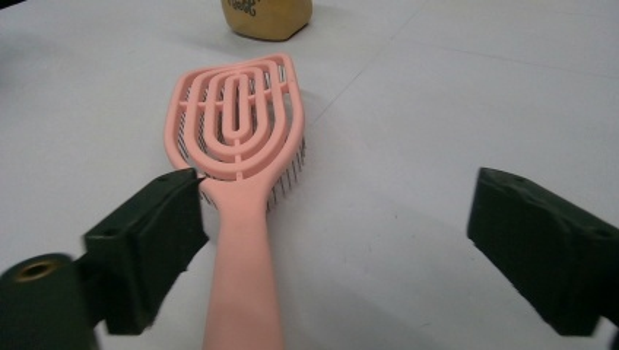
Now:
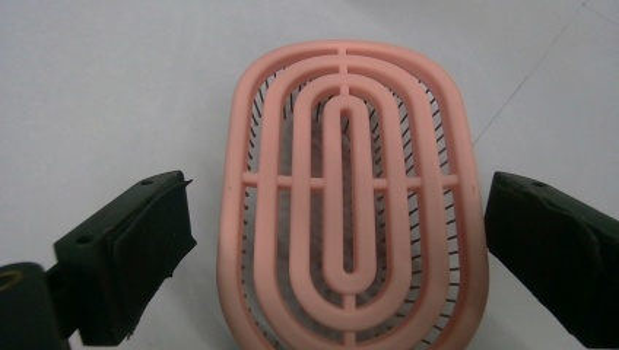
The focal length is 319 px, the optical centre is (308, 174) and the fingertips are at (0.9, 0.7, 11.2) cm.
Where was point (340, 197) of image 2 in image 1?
[230, 106]
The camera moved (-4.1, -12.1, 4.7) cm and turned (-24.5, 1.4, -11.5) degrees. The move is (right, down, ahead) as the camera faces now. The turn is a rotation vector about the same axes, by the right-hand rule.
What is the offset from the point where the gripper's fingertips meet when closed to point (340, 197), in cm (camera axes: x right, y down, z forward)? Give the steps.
In image 1: (230, 106)
Lens distortion: small
Without the rotation = (230, 106) rotated by (24.5, -1.4, 11.5) degrees = (237, -83)
Disparity in y = -83 - 197 = -280 px
Pixels from centre = -83 - 174 = -257 px
Depth = (focal length * move down - pixels from centre * move ahead) / disparity = (319 * (-12.1) - (-257) * 4.7) / (-280) = (-3859.9 - (-1207.9)) / (-280) = -2652 / (-280) = 9.5 cm
Right of the camera = (x - centre x) * depth / focal length = (340 - 308) * 9.5 / 319 = 1.0 cm
Down from the camera = (y - centre y) * depth / focal length = (197 - 174) * 9.5 / 319 = 0.7 cm
From the fingertips = (right, down, depth) - fingertips = (1.0, 0.7, 9.5) - (0.9, 0.7, 11.2) = (0.1, 0.0, -1.7) cm
Between the fingers? yes
